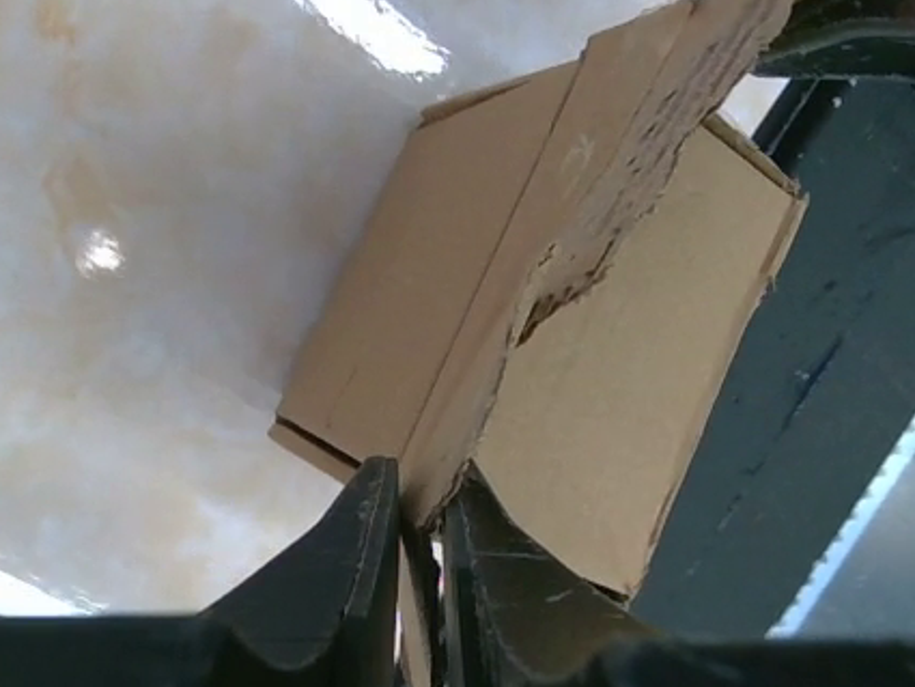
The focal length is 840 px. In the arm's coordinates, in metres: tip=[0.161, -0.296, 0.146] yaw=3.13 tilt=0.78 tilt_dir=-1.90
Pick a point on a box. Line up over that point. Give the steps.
Box: pixel (558, 274)
Where the gripper would land: (334, 396)
Offset right in the image ≈ 0.026 m
Offset up in the image ≈ 0.034 m
Image right, in the arm's axes = (cos(yaw), sin(yaw)) = (cos(3.13), sin(3.13)) = (-1.000, 0.012)
Image up, in the arm's axes = (-sin(yaw), cos(yaw)) = (-0.012, -1.000)
Move = offset right × image right + offset up × image up = 0.026 × (-1.000, 0.012) + 0.034 × (-0.012, -1.000) = (-0.026, -0.034) m
Target = tip + move = (0.161, -0.296) + (-0.026, -0.034) = (0.135, -0.330) m
Distance to move = √((-0.026)² + (-0.034)²) = 0.043 m
Lined up before moving (within 0.02 m)? 0.043 ≥ 0.02, so no
